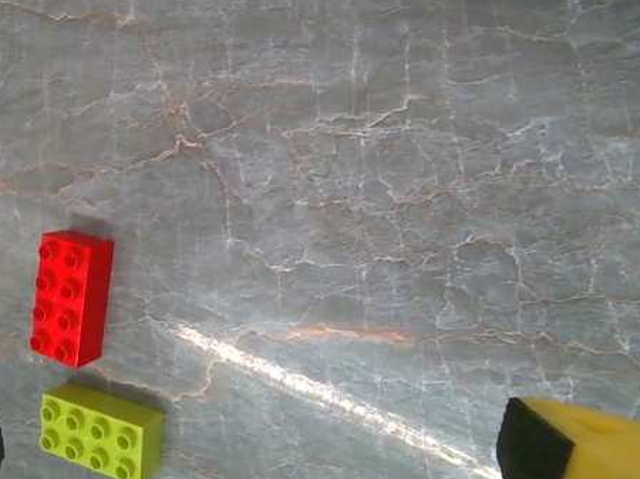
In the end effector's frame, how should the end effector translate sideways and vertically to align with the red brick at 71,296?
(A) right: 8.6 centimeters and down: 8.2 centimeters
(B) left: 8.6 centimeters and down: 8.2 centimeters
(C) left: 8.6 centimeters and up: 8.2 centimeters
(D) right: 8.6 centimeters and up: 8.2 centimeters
B
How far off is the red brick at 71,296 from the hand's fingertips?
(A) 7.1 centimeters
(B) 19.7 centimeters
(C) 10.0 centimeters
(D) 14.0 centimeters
B
